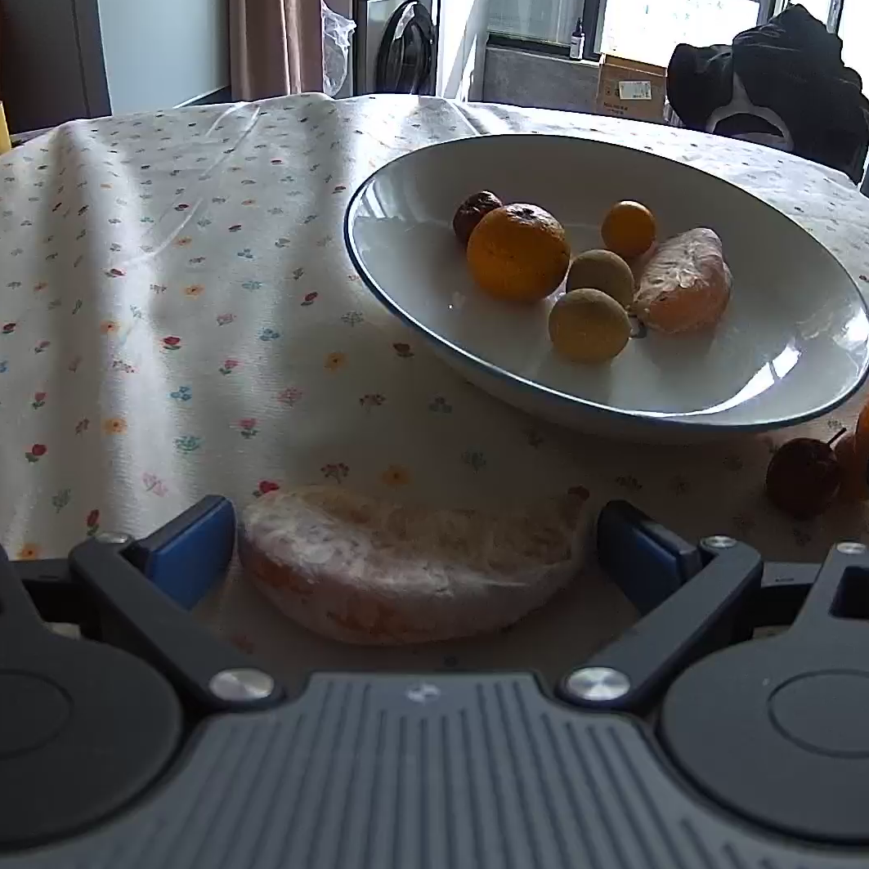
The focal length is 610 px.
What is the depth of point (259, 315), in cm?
22.7
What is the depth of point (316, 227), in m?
0.27
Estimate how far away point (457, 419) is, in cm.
18.6
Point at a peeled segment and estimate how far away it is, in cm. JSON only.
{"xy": [356, 567], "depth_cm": 12.0}
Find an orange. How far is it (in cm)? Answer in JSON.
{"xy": [516, 246], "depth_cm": 21.4}
